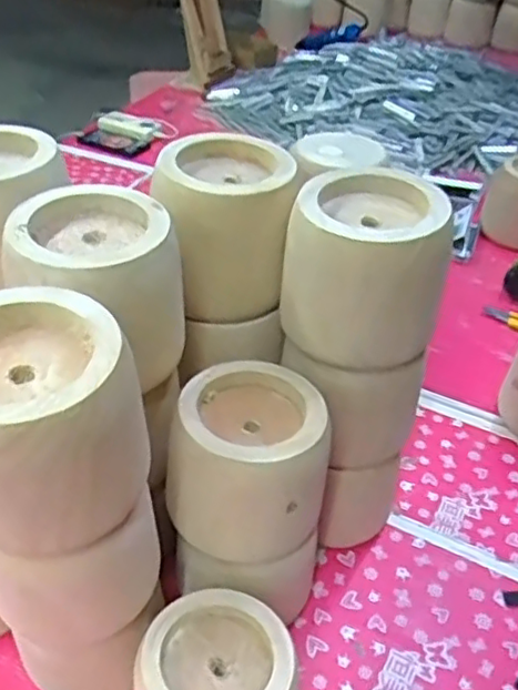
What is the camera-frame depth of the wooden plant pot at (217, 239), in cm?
64.1
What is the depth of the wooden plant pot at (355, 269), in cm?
59.5
